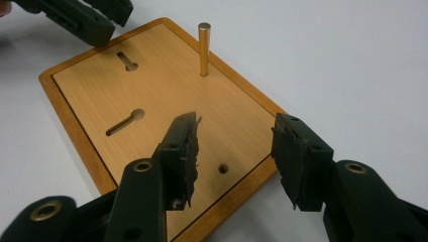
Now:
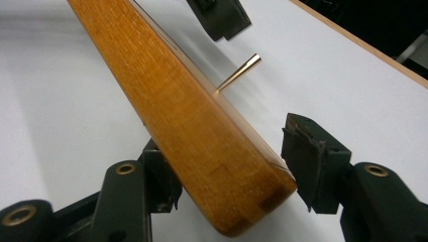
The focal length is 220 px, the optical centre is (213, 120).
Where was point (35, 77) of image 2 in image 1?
[20, 102]
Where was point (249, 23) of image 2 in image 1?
moved
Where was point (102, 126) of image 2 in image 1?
hidden
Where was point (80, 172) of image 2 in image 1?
[68, 191]
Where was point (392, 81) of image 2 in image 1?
[418, 15]
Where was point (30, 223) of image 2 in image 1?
on the gripper
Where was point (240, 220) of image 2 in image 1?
moved
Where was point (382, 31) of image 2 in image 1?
out of view
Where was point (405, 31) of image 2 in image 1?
out of view
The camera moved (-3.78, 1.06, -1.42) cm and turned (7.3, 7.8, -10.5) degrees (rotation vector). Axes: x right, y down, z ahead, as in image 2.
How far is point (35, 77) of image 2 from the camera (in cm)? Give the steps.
Match in image 1: (20, 102)
Lens distortion: small
Without the rotation = (20, 102) rotated by (-7.3, -7.8, 10.5) degrees = (-32, 87)
Parallax in x = -32 - 35 = -67 px
Pixels from centre = -32 - 213 = -245 px
Depth = (focal length * move right - pixels from centre * move ahead) / parallax = (220 * (-3.78) - (-245) * (-1.42)) / (-67) = (-831.6 - 347.9) / (-67) = -1179.5 / (-67) = 17.6 cm
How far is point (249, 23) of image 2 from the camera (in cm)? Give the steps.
Match in image 1: it moved, so can't triangulate
Depth by eye ~ 16.6 cm
